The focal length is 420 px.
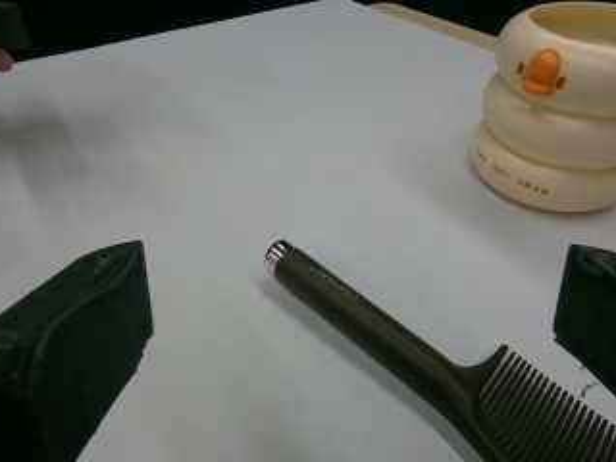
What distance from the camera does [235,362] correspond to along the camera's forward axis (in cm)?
19.1

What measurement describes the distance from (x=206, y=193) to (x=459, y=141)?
194 millimetres

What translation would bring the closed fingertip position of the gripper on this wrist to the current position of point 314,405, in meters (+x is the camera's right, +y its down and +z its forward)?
(-0.008, 0.067, 0.063)

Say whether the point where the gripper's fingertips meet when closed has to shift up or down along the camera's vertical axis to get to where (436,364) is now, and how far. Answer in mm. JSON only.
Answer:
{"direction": "down", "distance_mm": 49}

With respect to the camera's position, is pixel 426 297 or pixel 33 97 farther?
pixel 33 97

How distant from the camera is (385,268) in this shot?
22.9 cm

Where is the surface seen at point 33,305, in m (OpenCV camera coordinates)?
(-0.041, 0.011, 0.063)

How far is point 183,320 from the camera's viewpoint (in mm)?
209

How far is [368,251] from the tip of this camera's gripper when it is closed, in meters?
0.129

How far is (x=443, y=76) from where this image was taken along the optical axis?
0.410 m

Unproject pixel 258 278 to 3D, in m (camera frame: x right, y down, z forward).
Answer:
(-0.026, 0.026, 0.227)

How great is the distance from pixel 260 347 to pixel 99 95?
32.4 centimetres

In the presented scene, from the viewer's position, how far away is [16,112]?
378 mm

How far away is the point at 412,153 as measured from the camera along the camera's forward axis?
31.1cm

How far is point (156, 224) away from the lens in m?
0.262

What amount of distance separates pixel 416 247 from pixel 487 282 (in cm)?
4.2

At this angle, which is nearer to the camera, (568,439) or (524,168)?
(568,439)

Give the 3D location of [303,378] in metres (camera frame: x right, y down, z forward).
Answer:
(-0.002, 0.065, 0.184)

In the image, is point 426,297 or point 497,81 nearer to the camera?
point 426,297

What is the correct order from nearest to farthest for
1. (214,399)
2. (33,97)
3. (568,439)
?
1. (568,439)
2. (214,399)
3. (33,97)

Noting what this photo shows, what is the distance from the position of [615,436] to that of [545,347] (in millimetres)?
43

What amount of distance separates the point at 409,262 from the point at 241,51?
0.350 metres

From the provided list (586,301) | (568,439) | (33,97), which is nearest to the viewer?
(586,301)

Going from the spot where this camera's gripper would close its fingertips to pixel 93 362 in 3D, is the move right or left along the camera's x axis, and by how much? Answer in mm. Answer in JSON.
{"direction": "left", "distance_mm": 45}

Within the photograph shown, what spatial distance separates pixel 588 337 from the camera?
0.080m

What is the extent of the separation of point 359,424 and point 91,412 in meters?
0.126

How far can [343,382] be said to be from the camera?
0.182 meters
